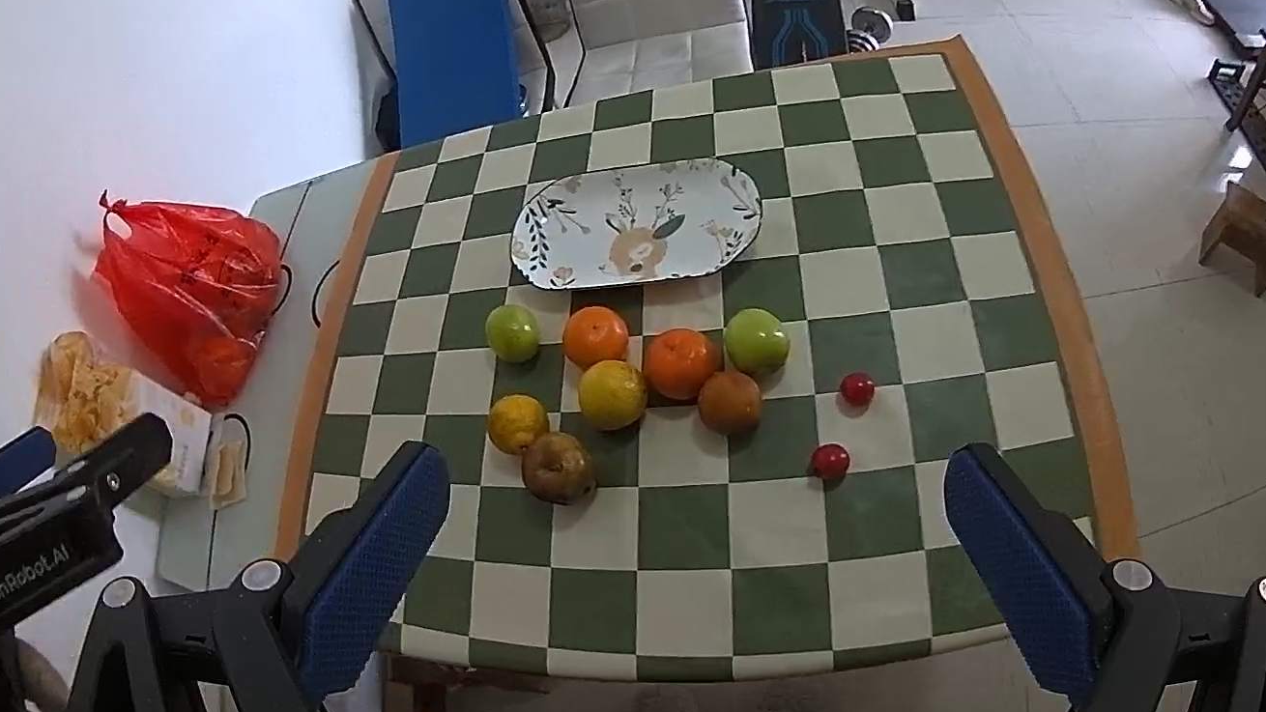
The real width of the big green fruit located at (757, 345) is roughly 5.4 cm.
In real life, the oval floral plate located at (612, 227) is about 27.6 cm long.
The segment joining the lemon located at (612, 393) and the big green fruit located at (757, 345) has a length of 13.1 cm.
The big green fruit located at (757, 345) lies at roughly 50.8 cm from the camera.
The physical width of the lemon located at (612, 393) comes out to 5.9 cm.
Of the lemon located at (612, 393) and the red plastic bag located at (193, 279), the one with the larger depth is the red plastic bag.
